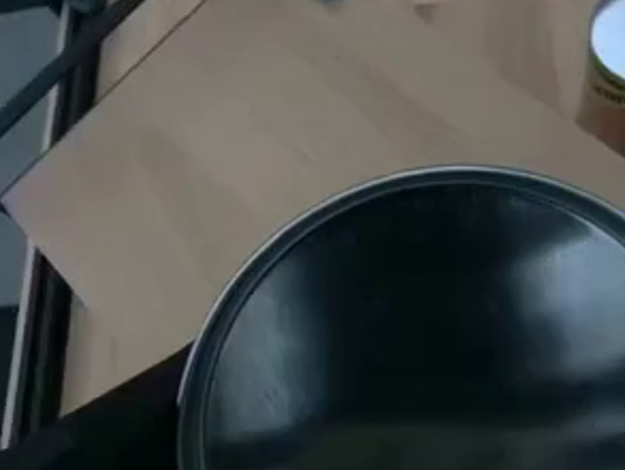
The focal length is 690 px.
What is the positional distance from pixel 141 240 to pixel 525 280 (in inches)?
9.76

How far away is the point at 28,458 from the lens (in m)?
0.069

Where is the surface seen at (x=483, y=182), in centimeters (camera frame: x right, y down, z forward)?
(2.2, -0.7, 8.8)

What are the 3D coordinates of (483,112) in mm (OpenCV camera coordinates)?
(72, -52, 286)

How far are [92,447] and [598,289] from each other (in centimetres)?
5.9

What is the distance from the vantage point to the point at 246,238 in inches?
11.63

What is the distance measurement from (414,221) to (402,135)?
210 millimetres

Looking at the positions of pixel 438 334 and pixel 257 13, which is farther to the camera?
pixel 257 13

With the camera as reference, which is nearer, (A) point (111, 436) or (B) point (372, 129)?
(A) point (111, 436)

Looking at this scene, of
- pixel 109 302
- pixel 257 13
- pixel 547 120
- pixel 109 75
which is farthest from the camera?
pixel 109 75

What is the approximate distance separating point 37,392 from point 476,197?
43.1 cm

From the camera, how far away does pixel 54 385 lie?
465mm

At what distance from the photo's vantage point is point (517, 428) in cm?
7.9

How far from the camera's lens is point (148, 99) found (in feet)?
1.111

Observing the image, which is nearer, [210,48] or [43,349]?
[210,48]

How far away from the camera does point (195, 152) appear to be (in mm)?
320

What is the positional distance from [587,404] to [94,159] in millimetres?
294

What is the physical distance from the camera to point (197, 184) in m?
0.313

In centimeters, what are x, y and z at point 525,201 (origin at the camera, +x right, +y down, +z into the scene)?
(2.7, -0.4, 8.6)

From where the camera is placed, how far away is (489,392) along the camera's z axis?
81 mm

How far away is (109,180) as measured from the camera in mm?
328

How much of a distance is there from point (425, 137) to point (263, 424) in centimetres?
22.1

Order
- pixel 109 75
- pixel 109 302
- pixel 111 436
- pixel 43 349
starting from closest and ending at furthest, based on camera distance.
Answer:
pixel 111 436 < pixel 109 302 < pixel 43 349 < pixel 109 75
